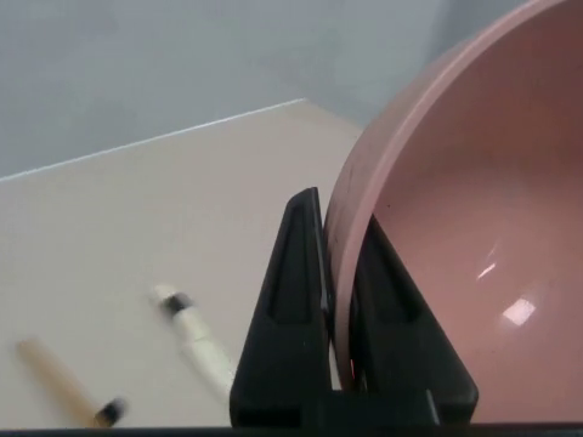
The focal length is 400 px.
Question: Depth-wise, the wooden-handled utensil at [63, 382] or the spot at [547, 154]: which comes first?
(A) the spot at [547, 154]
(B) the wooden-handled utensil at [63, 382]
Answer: A

